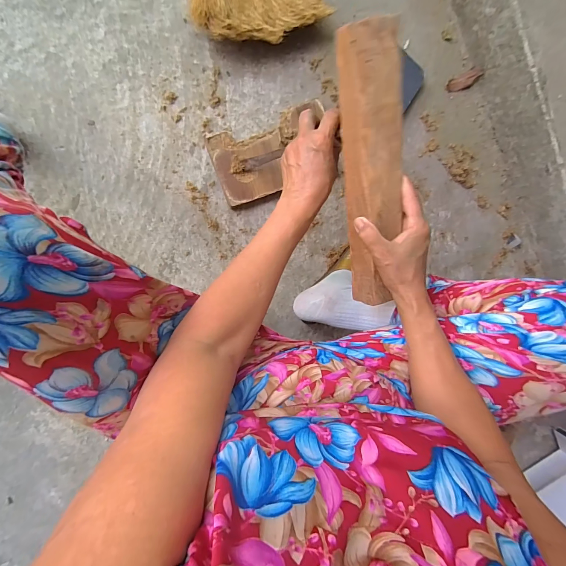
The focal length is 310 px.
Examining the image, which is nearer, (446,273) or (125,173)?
(125,173)

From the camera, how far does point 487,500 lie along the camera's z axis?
0.732 ft

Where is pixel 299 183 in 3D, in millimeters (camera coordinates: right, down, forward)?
(19, -123, 387)

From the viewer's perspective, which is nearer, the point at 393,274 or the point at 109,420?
the point at 109,420

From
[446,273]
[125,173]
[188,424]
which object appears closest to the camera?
[188,424]

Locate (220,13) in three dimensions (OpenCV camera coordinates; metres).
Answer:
(-0.093, -0.393, 0.454)

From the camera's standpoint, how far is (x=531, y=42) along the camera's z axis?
0.51 meters

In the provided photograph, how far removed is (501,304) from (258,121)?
1.530 ft

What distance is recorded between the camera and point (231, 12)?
460mm

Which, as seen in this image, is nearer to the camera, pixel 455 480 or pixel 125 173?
pixel 455 480

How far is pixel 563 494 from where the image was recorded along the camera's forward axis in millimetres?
774

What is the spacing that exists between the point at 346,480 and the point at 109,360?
0.636ft

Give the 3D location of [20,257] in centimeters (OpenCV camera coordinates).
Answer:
(-15.7, -1.5, 17.9)

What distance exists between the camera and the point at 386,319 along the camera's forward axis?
0.49 metres

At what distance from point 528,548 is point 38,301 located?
0.33 m

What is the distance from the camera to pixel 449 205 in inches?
26.33

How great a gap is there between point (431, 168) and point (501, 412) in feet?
1.51

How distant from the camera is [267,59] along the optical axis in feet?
1.74

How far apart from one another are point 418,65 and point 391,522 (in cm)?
67.8

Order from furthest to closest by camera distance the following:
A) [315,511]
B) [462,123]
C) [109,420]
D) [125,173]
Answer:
[462,123] → [125,173] → [109,420] → [315,511]

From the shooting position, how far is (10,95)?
0.45 metres

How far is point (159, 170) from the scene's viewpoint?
527mm

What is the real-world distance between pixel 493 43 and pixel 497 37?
0.01 m
